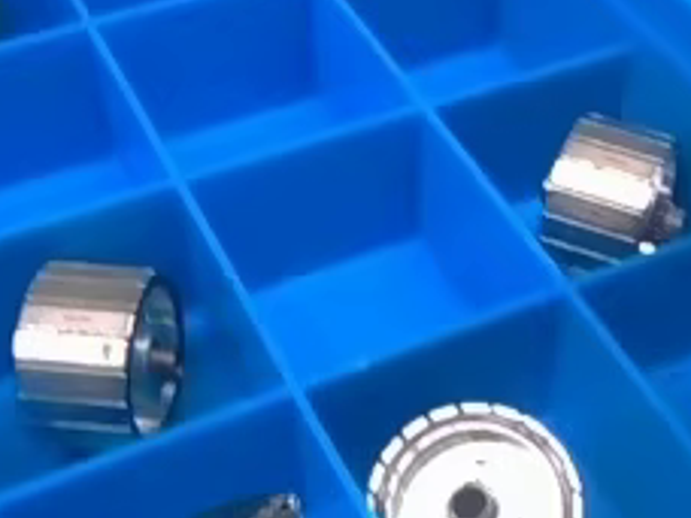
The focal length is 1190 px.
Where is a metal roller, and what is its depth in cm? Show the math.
Position in the image: (101, 337)
Endpoints: (13, 343), (179, 354)
Size in the image = sqrt((179 - 13)^2 + (354 - 343)^2) = 166 px
True size: about 2.9 cm
Distance from the camera = focal length * true size / size in the image = 1190 * 2.9 / 166 = 20.8 cm
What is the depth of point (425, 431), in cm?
19.9
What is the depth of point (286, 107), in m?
0.28
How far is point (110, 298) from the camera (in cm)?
20.7
